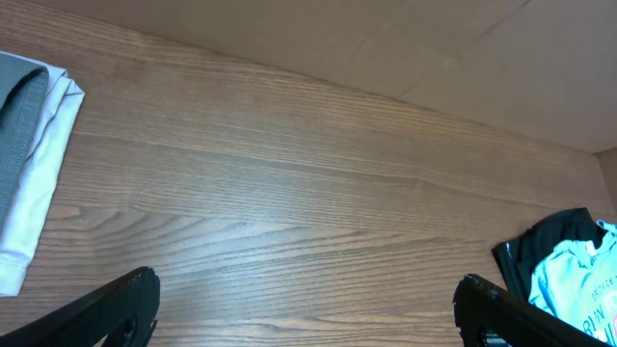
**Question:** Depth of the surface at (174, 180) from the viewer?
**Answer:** roughly 39.5cm

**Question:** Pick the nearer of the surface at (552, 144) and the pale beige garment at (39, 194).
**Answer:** the pale beige garment at (39, 194)

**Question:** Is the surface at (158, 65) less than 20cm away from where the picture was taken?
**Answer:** no

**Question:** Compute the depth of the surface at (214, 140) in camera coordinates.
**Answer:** roughly 43.3cm

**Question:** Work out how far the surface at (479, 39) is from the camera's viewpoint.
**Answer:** roughly 43.6cm

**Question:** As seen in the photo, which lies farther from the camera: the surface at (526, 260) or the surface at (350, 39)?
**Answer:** the surface at (526, 260)

